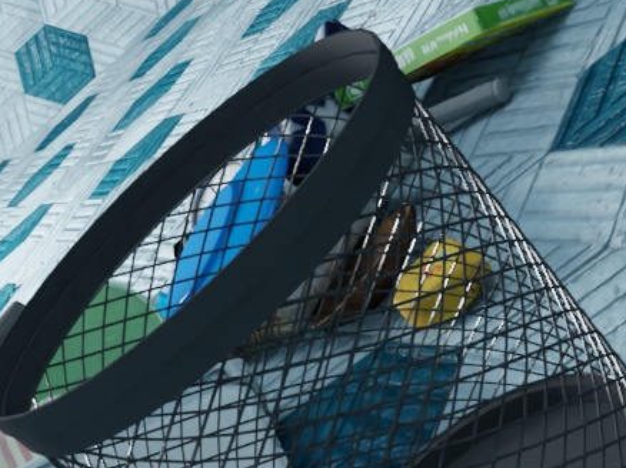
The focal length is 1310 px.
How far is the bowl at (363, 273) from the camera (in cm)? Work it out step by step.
Edges: (409, 204), (335, 323)
True size ≈ 9.8 cm
Size in pixels = √((409 − 335)² + (323 − 204)²) = 140 px
Depth = focal length × true size ÷ size in pixels = 1310 × 9.8 ÷ 140 = 91.7 cm
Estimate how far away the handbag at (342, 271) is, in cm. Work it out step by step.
Edges: (396, 199), (251, 355)
True size ≈ 16.4 cm
Size in pixels = √((396 − 251)² + (355 − 199)²) = 213 px
Depth = focal length × true size ÷ size in pixels = 1310 × 16.4 ÷ 213 = 100.9 cm
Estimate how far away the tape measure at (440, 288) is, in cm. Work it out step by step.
Edges: (409, 323), (479, 252)
True size ≈ 6.3 cm
Size in pixels = √((479 − 409)² + (323 − 252)²) = 100 px
Depth = focal length × true size ÷ size in pixels = 1310 × 6.3 ÷ 100 = 82.5 cm
